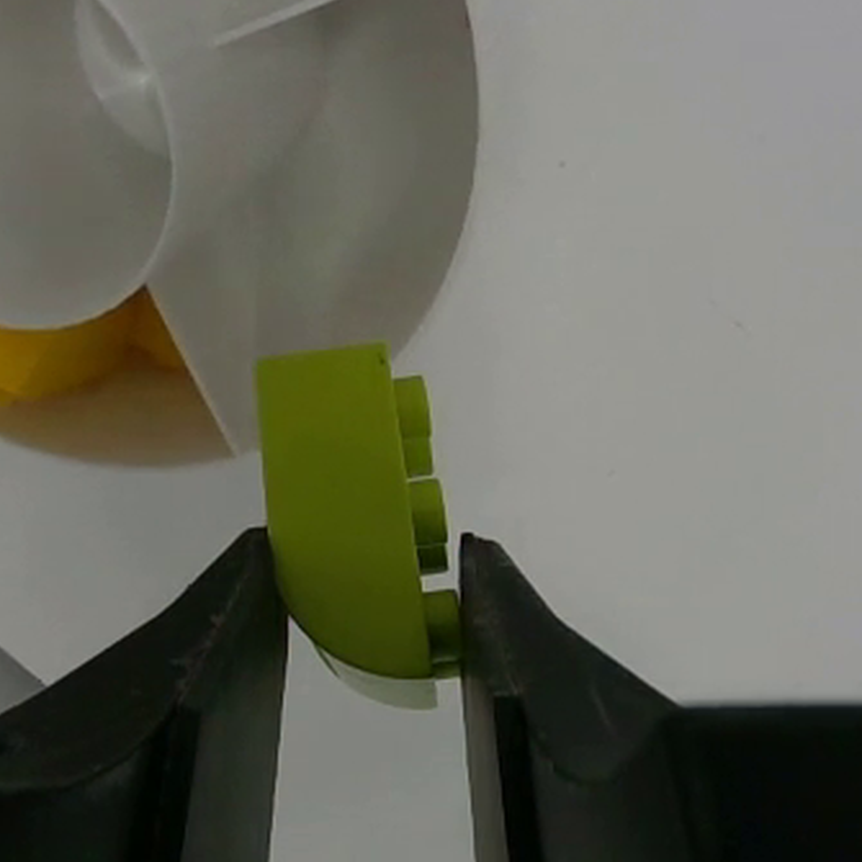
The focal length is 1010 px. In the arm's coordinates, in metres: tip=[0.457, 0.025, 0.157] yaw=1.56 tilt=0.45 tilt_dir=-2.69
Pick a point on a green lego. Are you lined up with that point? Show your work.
Green lego: at (351, 490)
Spot straight below the gripper: (375, 558)
Offset right in the picture ≈ -0.001 m
Offset up in the picture ≈ 0.016 m
Picture right, in the arm's axes = (cos(yaw), sin(yaw)) = (cos(1.56), sin(1.56)) = (0.011, 1.000)
Picture up, in the arm's axes = (-sin(yaw), cos(yaw)) = (-1.000, 0.011)
Move = offset right × picture right + offset up × picture up = -0.001 × (0.011, 1.000) + 0.016 × (-1.000, 0.011) = (-0.016, -0.001) m
Goal = tip + move = (0.457, 0.025) + (-0.016, -0.001) = (0.441, 0.024) m
Distance to move = √((-0.016)² + (-0.001)²) = 0.016 m
Lined up (within 0.02 m)? 0.016 < 0.02, so yes
